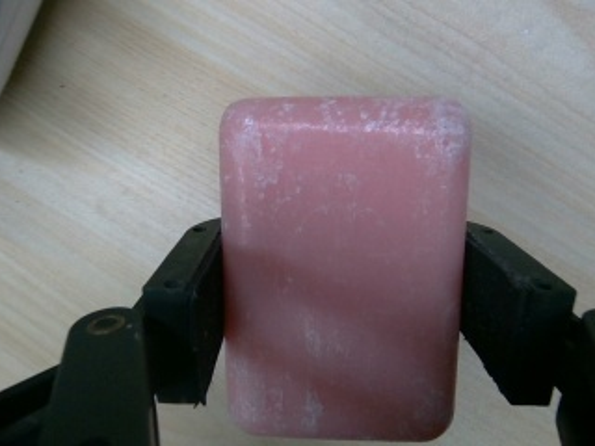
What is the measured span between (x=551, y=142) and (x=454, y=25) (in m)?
0.05

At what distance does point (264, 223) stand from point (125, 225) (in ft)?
0.34

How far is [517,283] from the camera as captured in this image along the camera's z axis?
7.0 centimetres

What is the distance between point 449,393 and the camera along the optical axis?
0.08 metres

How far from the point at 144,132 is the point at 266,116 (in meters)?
0.10

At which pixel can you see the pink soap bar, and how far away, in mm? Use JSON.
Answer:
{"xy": [344, 261], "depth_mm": 79}

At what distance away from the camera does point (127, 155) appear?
15.8 centimetres

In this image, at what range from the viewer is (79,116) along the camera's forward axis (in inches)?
6.25

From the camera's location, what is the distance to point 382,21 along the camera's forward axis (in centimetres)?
13.8

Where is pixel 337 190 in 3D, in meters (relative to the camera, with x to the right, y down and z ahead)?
(0.008, -0.006, 0.077)

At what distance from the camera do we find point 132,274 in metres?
0.16

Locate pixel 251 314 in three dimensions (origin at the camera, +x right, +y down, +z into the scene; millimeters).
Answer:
(-9, 19, 83)

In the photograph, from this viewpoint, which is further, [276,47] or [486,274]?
[276,47]

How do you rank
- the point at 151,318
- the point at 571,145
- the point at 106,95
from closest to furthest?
1. the point at 151,318
2. the point at 571,145
3. the point at 106,95

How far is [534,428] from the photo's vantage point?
147 mm

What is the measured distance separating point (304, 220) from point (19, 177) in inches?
5.73

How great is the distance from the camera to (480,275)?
0.08 m

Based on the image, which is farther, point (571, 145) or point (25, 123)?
point (25, 123)
